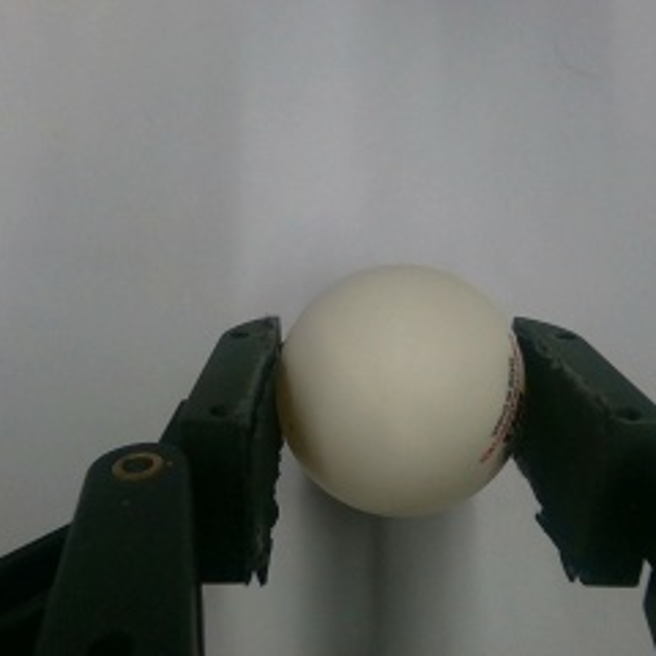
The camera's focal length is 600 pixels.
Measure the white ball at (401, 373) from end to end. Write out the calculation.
Physical size ≈ 3.4 cm
Endpoints: (401, 266), (401, 515)
Size in the image = 515 - 266 = 249 px
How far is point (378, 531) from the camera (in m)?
0.129
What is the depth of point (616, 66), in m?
0.144
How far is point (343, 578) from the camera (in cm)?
12.7
